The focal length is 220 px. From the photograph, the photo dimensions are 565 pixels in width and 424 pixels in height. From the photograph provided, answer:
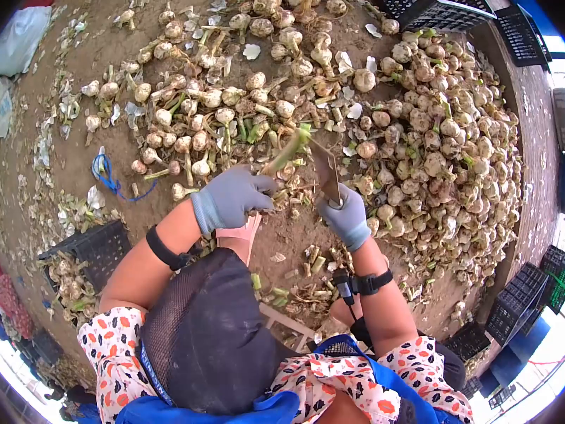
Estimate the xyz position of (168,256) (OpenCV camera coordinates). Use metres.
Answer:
(-0.172, 0.067, 0.293)

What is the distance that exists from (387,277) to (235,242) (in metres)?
0.341

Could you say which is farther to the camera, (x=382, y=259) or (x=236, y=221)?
(x=382, y=259)

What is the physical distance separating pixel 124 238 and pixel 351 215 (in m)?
0.641

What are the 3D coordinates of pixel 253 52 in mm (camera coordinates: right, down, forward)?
(-72, -405, 438)

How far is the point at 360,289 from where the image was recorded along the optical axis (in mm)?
357

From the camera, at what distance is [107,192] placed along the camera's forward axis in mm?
516

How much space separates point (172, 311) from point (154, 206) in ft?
1.648

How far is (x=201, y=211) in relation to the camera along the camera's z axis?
0.303 m

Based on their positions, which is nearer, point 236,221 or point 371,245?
point 236,221

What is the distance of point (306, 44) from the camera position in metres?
0.438

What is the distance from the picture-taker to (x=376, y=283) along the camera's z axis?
1.111 feet

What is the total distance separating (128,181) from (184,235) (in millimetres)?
412

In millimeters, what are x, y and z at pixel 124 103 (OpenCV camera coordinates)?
(-473, -327, 462)

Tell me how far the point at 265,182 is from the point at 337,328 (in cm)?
65.3

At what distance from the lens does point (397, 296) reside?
32.4 cm

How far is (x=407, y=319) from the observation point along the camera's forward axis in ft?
1.014

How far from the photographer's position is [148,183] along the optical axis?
1.755ft

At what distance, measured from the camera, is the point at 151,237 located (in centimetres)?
28.5

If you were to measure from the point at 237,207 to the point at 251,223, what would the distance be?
0.721 feet
